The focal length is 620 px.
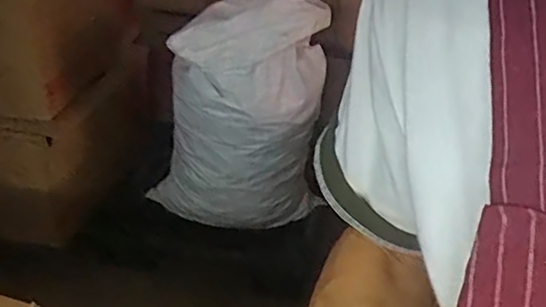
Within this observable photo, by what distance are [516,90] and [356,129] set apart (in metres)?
0.131

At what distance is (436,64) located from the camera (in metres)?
0.238

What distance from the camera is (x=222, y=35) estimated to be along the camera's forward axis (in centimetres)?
126.4

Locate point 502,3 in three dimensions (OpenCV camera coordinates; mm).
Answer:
(79, -52, 212)

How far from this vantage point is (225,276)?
1.720 metres

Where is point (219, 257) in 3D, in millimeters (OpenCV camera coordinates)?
(-150, 294, 1737)

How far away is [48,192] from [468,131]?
56.31 inches

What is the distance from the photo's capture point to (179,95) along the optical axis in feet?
4.362

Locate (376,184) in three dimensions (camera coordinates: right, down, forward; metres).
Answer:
(0.057, 0.017, 0.337)

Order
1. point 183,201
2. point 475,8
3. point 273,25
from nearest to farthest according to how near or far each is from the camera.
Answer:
1. point 475,8
2. point 273,25
3. point 183,201

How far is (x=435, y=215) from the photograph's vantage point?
258mm

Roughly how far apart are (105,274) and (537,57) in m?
1.549

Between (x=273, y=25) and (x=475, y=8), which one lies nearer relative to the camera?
(x=475, y=8)

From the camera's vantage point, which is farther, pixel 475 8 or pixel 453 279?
pixel 453 279

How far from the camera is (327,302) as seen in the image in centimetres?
37.6

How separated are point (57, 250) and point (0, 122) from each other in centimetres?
36.4

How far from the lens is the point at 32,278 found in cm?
150.5

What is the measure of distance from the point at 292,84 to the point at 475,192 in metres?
1.157

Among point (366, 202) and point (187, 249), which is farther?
point (187, 249)

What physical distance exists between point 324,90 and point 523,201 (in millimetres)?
1265

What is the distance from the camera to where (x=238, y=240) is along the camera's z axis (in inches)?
69.25

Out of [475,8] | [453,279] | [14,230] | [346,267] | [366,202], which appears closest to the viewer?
[475,8]

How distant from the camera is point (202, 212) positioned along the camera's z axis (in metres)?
1.675
